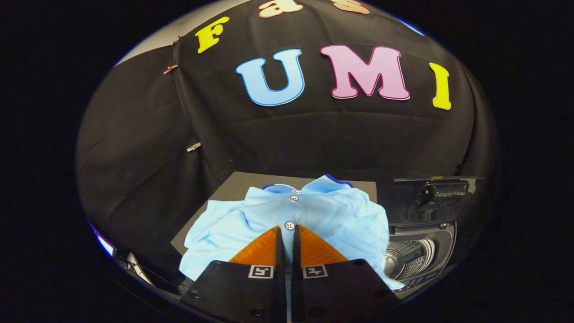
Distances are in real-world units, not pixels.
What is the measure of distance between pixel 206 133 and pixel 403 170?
1.310 meters

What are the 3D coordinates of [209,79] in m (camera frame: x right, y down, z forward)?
(-0.476, -0.561, 0.589)

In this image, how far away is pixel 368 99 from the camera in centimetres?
49.6

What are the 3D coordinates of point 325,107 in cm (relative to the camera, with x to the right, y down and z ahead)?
(15.4, -28.5, 58.5)

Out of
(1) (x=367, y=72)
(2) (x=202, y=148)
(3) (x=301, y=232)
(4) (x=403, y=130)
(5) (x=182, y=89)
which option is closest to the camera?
(3) (x=301, y=232)

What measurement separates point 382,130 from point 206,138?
1.084m

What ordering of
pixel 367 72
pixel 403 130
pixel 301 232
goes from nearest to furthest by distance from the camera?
pixel 301 232
pixel 367 72
pixel 403 130

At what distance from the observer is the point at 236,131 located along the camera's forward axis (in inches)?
31.39

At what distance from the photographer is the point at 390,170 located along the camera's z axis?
0.692m

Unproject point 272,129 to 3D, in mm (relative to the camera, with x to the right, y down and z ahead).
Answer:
(-95, -203, 731)

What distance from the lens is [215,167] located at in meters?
1.052

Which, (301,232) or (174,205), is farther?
(174,205)

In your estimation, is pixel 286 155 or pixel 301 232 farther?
pixel 286 155

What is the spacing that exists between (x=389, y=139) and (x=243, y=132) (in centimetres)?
79.3

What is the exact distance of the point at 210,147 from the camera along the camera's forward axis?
937 mm

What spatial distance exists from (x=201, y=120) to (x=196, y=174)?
0.454m

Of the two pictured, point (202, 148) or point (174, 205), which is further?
point (202, 148)

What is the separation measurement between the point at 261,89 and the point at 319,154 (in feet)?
1.573

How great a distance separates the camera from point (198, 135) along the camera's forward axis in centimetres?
87.3

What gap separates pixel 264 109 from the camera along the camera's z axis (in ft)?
2.177

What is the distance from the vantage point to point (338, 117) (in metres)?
0.599

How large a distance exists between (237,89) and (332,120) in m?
0.512

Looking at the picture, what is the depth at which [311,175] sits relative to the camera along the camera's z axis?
34.13 inches
